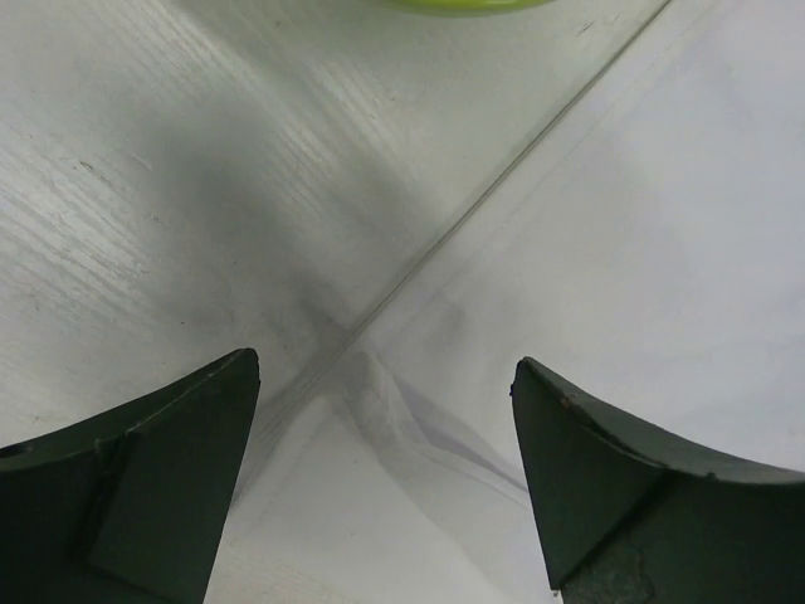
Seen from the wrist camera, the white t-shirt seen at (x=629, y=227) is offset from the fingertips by 93 mm to the right.
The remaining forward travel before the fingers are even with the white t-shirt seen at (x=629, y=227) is 65 mm.
